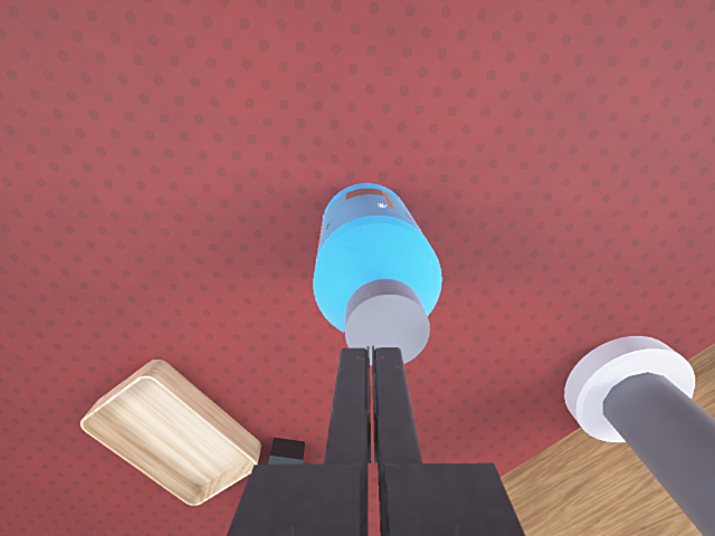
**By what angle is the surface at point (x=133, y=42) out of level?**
0 degrees.

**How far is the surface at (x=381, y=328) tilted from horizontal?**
0 degrees.

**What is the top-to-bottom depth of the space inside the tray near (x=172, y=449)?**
2 centimetres.

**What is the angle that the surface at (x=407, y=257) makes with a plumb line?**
32 degrees.

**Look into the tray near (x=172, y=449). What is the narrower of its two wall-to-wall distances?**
7 centimetres.

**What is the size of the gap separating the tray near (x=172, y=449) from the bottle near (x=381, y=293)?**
15 centimetres.

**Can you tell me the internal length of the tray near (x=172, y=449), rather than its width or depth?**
11 centimetres.

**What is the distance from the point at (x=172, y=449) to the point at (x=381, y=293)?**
28 centimetres.

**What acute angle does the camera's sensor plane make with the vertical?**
67 degrees.

